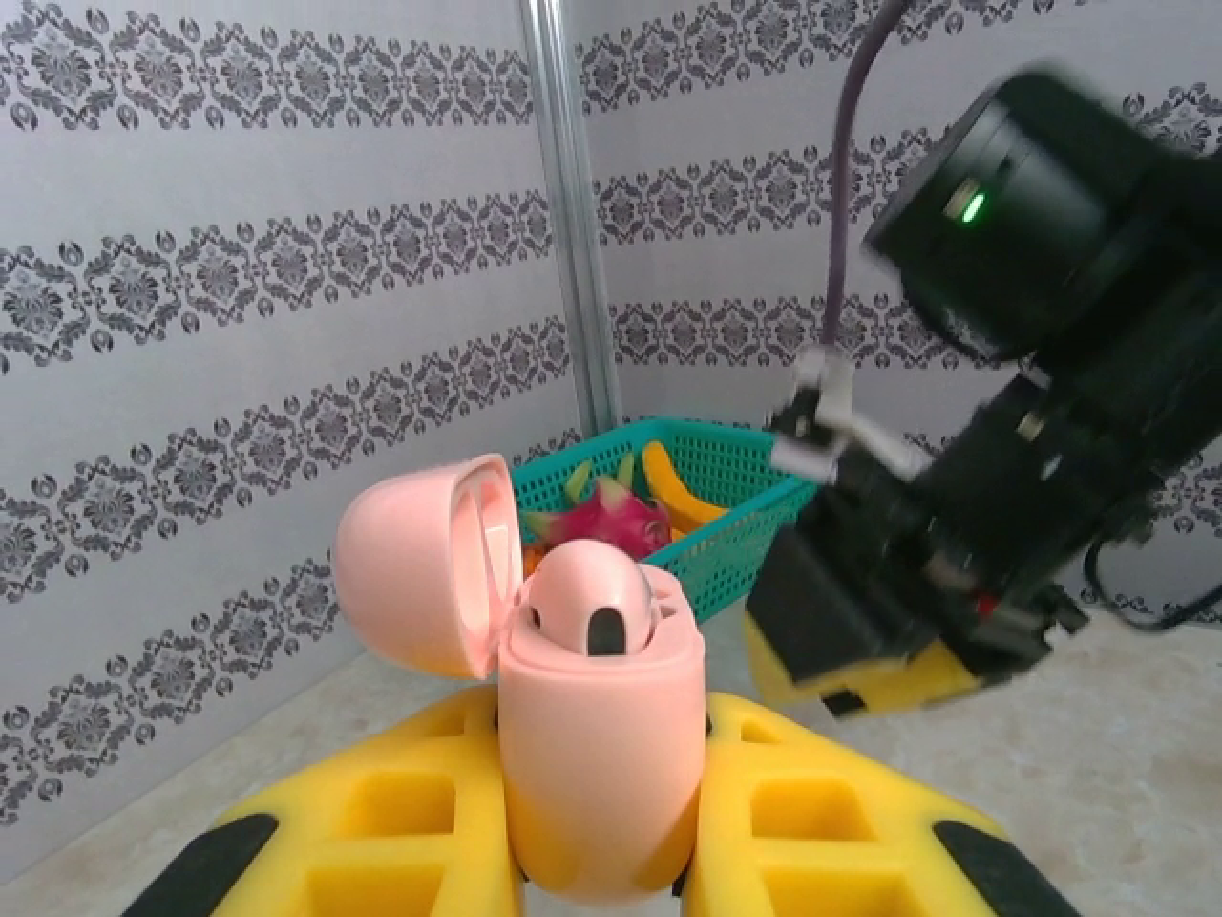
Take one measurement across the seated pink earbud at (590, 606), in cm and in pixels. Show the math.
Actual size ≈ 1.1 cm
Edge pixels: (569, 650), (619, 551)
Apparent size = √((619 - 569)² + (650 - 551)²) = 111 px
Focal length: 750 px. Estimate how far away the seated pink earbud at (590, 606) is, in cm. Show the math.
Distance = focal length × actual size / apparent size = 750 × 1.1 / 111 = 7.4 cm
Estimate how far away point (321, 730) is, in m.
0.570
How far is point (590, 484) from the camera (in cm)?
79.1
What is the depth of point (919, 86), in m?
0.603
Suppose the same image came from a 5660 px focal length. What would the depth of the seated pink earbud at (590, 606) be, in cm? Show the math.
Distance = focal length × actual size / apparent size = 5660 × 1.1 / 111 = 56.1 cm
